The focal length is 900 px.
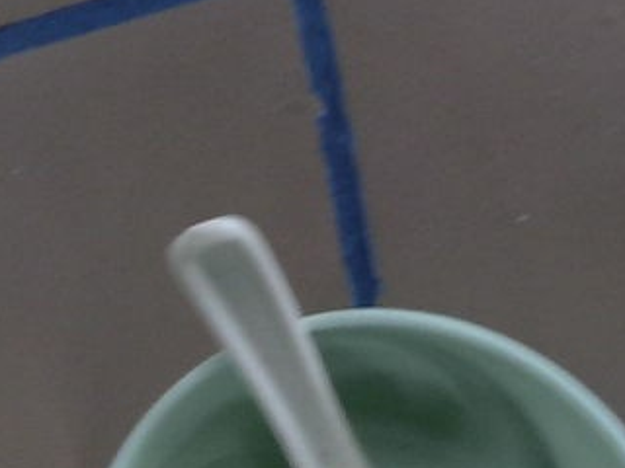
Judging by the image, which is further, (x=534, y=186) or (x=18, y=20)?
(x=18, y=20)

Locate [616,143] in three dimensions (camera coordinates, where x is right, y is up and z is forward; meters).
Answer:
(0.080, 0.024, 0.234)

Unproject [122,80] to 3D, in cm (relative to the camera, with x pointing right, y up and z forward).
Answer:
(-5.6, 4.5, 27.0)

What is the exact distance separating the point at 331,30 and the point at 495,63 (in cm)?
4.7

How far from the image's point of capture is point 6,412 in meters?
0.28

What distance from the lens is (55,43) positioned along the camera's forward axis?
0.28m

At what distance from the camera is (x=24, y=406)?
276mm

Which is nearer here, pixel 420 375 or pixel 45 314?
pixel 420 375

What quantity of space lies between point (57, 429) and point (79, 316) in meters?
0.03

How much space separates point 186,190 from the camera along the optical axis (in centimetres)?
26.4

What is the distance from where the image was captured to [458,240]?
244 mm

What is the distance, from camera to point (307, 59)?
255 mm

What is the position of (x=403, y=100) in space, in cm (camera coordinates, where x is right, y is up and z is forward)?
(2.5, 3.7, 24.8)

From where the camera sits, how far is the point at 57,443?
27.3 cm

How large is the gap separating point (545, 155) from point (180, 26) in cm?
11.2

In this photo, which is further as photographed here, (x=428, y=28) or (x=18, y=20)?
(x=18, y=20)

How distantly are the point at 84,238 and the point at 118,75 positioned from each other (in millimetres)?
49

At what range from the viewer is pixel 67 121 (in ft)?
0.90

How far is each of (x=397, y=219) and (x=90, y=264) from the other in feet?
0.30

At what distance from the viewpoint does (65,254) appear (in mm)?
273

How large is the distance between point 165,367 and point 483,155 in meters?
0.11
